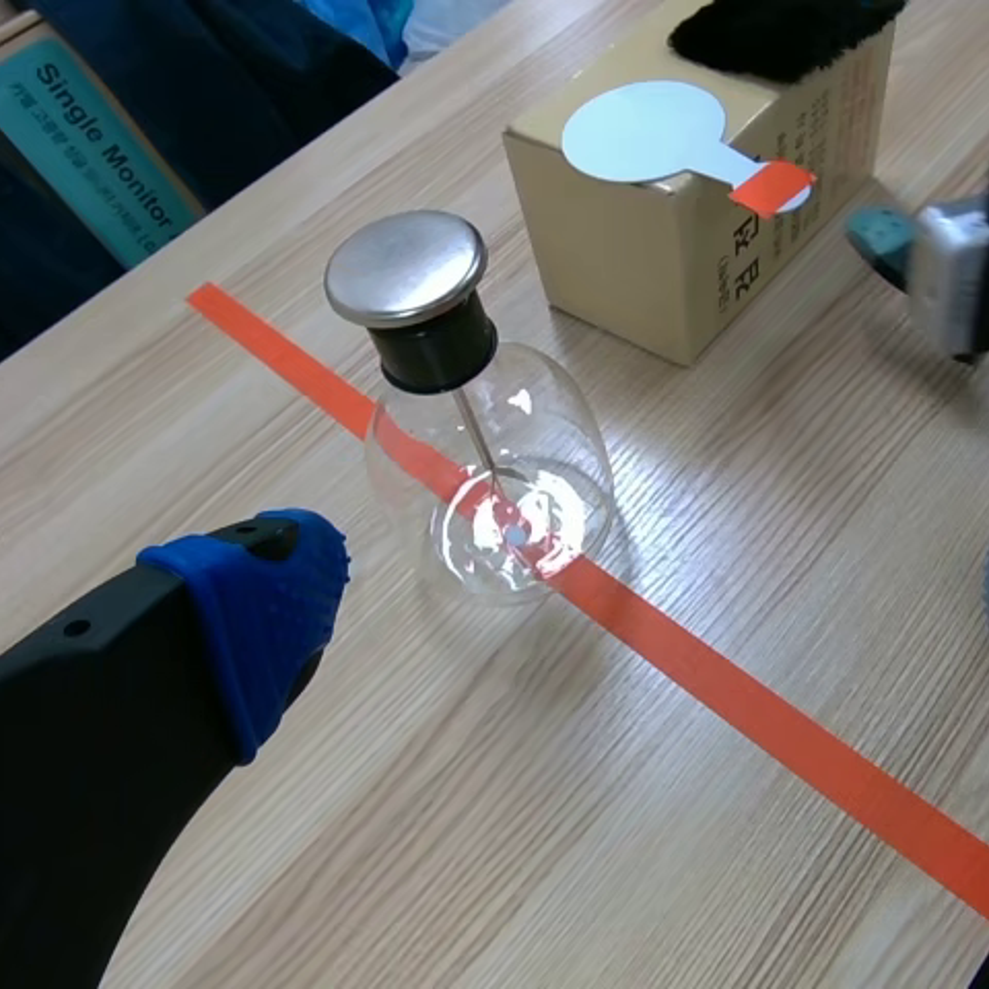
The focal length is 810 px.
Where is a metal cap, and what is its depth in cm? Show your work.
Position in the image: (406, 266)
Opposite edges: (328, 300), (481, 238)
Size in the image = sqrt((481 - 328)^2 + (300 - 238)^2) = 165 px
Real size ≈ 4.8 cm
Distance from the camera = focal length * real size / size in the image = 810 * 4.8 / 165 = 23.6 cm
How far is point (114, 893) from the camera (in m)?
0.07
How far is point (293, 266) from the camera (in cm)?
49.5
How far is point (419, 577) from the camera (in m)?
0.36
